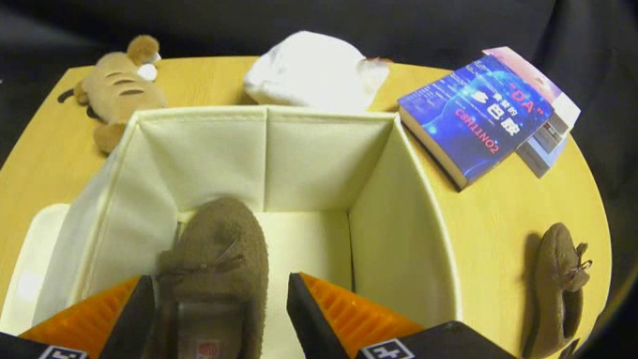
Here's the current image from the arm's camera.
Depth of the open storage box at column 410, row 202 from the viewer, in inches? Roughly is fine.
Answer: 8 inches.
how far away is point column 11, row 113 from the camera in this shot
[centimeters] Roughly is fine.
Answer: 42 centimeters.
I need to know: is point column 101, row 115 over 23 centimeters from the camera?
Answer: yes
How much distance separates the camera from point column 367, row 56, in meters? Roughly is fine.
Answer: Somewhere near 0.63 meters.
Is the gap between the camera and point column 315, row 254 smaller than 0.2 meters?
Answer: no
